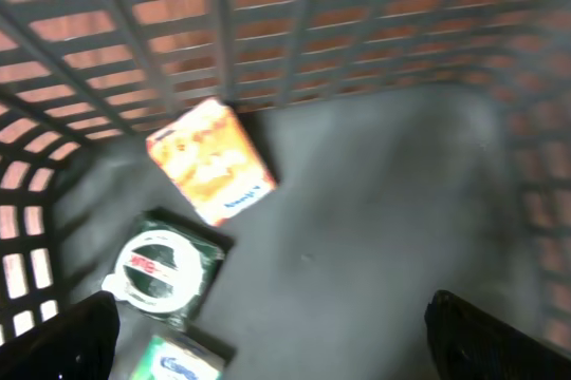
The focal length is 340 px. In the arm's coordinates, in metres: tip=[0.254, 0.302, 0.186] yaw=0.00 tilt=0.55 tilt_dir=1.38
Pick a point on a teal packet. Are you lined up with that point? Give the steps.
Teal packet: pixel (167, 262)
Where the gripper would land: (243, 252)
Error right in the image ≈ -0.052 m
Error up in the image ≈ -0.004 m
Image right, in the arm's axes = (cos(yaw), sin(yaw)) = (cos(0.00), sin(0.00)) = (1.000, 0.000)
Image up, in the arm's axes = (-sin(yaw), cos(yaw)) = (0.000, 1.000)
Move = error right · image right + error up · image up = -0.052 · (1.000, 0.000) + (-0.004) · (0.000, 1.000) = (-0.052, -0.004) m
New position = tip + move = (0.254, 0.302) + (-0.052, -0.004) = (0.202, 0.298) m
Distance to move = √((-0.052)² + (-0.004)²) = 0.052 m
Lined up (within 0.02 m)? 0.052 ≥ 0.02, so no
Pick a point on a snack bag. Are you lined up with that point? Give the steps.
Snack bag: pixel (200, 148)
Where the gripper would land: (243, 252)
Error right in the image ≈ -0.029 m
Error up in the image ≈ 0.069 m
Image right, in the arm's axes = (cos(yaw), sin(yaw)) = (cos(0.00), sin(0.00)) = (1.000, 0.000)
Image up, in the arm's axes = (-sin(yaw), cos(yaw)) = (0.000, 1.000)
Move = error right · image right + error up · image up = -0.029 · (1.000, 0.000) + 0.069 · (0.000, 1.000) = (-0.029, 0.069) m
New position = tip + move = (0.254, 0.302) + (-0.029, 0.069) = (0.225, 0.371) m
Distance to move = √((-0.029)² + 0.069²) = 0.075 m
Lined up (within 0.02 m)? 0.075 ≥ 0.02, so no
